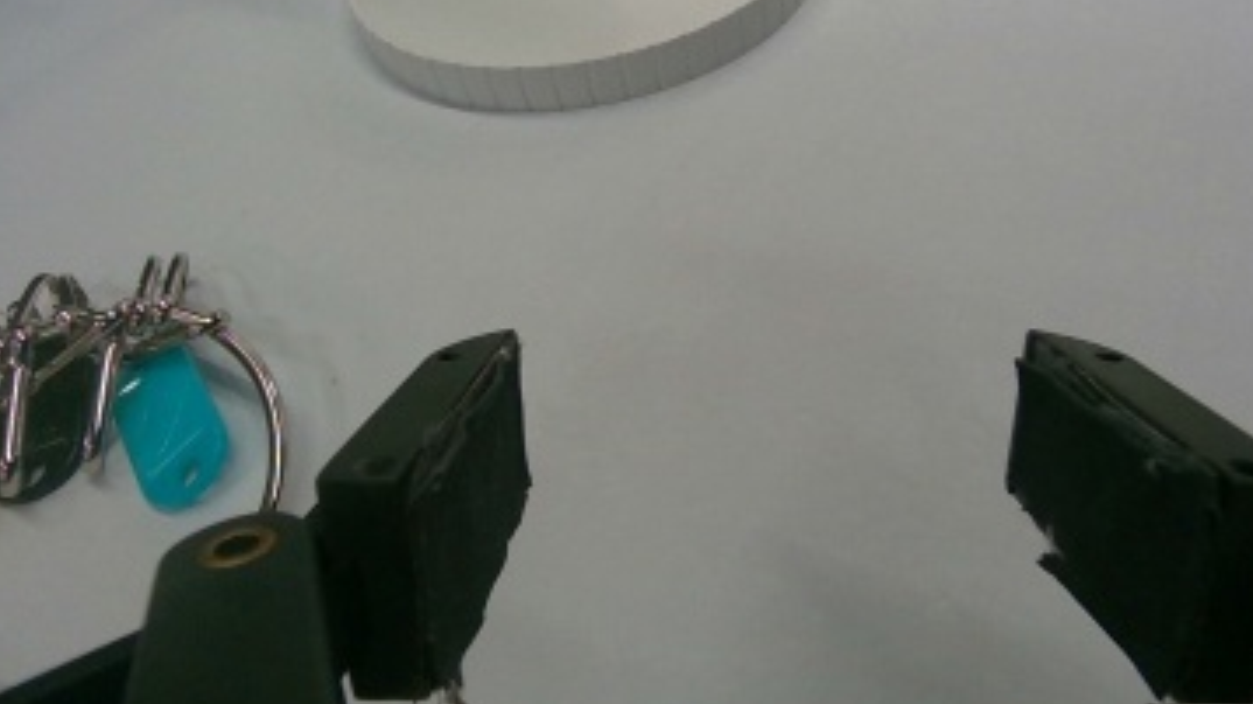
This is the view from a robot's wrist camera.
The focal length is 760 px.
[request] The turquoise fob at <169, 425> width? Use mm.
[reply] The turquoise fob at <169, 425>: about 21 mm.
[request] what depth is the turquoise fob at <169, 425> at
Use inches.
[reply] The depth is 6.6 in.
